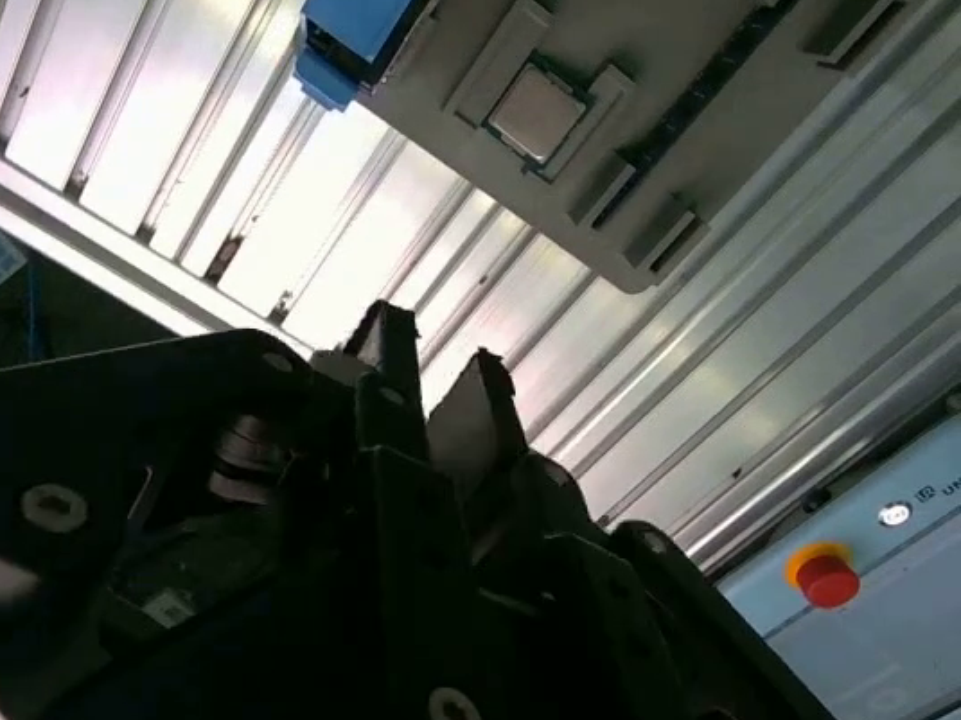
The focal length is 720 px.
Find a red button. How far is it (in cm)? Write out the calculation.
Position in the image: (827, 580)
Endpoints: (807, 561), (846, 601)
Size in pixels = sqrt((846 - 807)**2 + (601 - 561)**2) = 56 px
Actual size ~ 3.0 cm
Distance = focal length * actual size / size in pixels = 720 * 3.0 / 56 = 38.6 cm
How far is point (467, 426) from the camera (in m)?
0.14
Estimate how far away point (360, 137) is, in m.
0.34
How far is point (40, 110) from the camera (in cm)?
34.0
